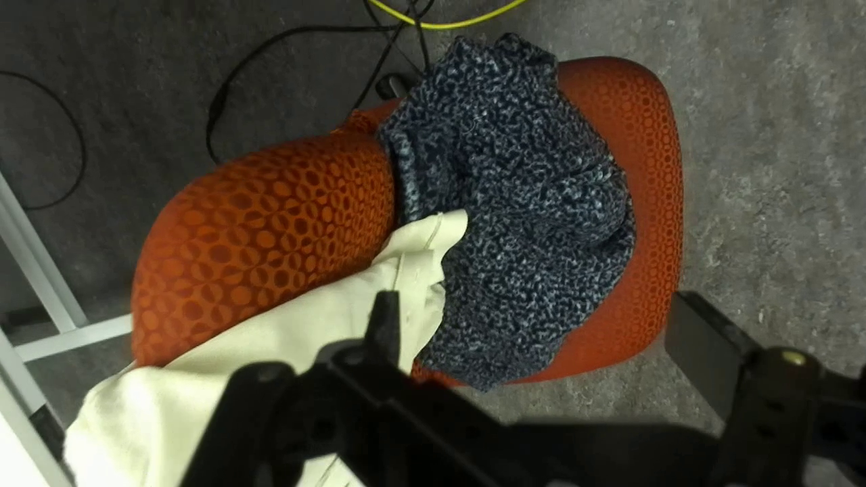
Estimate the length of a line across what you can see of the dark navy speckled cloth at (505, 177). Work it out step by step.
Actual span ~ 45.3 cm
Opposite edges: (481, 45), (542, 369)
Span in pixels = sqrt((542 - 481)**2 + (369 - 45)**2) = 330 px
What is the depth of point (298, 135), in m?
1.216
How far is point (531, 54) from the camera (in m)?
0.652
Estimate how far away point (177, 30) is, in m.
1.151
